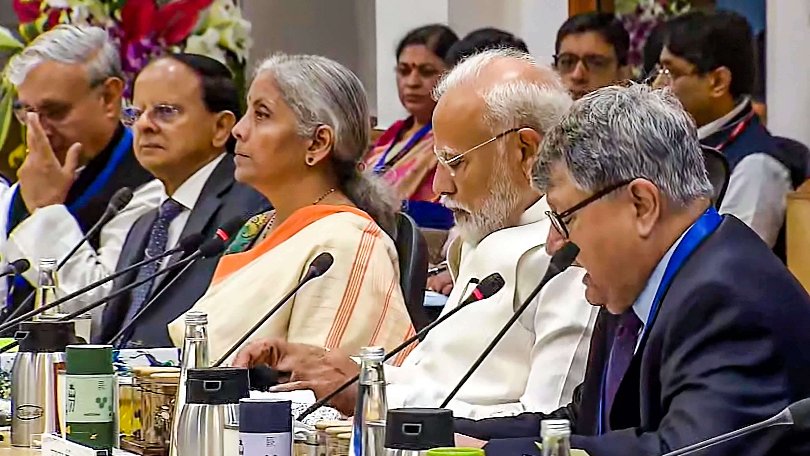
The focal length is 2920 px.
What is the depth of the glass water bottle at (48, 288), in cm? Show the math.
Opposite edges: (45, 258), (47, 317)
True span parallel to the image plane ≈ 11.5 cm
Span in pixels = √((47 - 45)² + (317 - 258)²) = 59 px
Depth = focal length · true span / span in pixels = 2920 · 11.5 / 59 = 569.2 cm
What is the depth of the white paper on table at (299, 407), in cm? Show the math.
Opposite edges: (250, 392), (342, 418)
True span parallel to the image plane ≈ 13.7 cm
Span in pixels = √((342 - 250)² + (418 - 392)²) = 96 px
Depth = focal length · true span / span in pixels = 2920 · 13.7 / 96 = 416.7 cm
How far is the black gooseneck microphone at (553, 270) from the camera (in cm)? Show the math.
Opposite edges: (579, 249), (440, 406)
True span parallel to the image plane ≈ 27.9 cm
Span in pixels = √((579 - 440)² + (406 - 249)²) = 210 px
Depth = focal length · true span / span in pixels = 2920 · 27.9 / 210 = 387.9 cm
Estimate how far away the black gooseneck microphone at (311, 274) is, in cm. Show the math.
Opposite edges: (217, 366), (331, 254)
True span parallel to the image plane ≈ 26.6 cm
Span in pixels = √((331 - 217)² + (366 - 254)²) = 160 px
Depth = focal length · true span / span in pixels = 2920 · 26.6 / 160 = 485.4 cm
